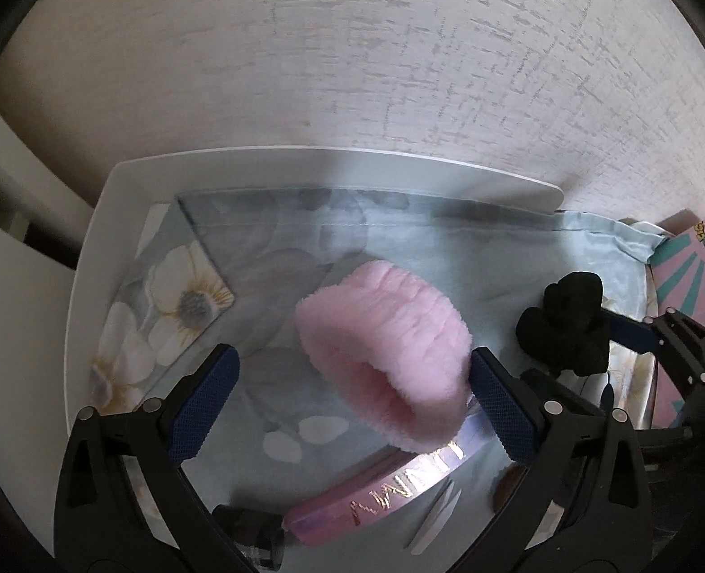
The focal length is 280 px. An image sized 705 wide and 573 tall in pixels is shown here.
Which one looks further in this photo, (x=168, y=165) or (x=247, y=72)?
(x=168, y=165)

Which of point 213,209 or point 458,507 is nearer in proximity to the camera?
point 458,507

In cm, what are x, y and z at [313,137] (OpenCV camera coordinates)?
(-2.1, -8.0, 13.2)

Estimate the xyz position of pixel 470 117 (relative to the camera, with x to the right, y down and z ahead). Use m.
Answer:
(0.062, -0.089, 0.115)

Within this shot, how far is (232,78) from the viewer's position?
0.298 ft

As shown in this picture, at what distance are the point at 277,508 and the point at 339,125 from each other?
0.193 meters

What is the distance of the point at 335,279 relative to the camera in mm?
132

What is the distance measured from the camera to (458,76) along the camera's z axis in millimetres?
93

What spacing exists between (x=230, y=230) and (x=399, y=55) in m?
0.119

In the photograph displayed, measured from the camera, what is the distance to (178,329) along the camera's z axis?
11.7 cm

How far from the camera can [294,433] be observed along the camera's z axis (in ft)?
0.358

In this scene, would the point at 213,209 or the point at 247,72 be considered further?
the point at 213,209

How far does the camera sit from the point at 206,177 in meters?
0.138

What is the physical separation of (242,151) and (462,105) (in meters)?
0.119

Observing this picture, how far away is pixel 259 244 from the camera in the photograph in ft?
0.438

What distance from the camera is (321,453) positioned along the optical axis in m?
0.107

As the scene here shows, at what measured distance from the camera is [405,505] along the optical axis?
0.101 metres

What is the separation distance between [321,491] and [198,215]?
0.157m

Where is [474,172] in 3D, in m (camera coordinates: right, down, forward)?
(0.073, -0.068, 0.144)

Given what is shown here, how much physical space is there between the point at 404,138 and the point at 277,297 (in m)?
0.107

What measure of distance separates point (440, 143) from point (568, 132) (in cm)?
8.7
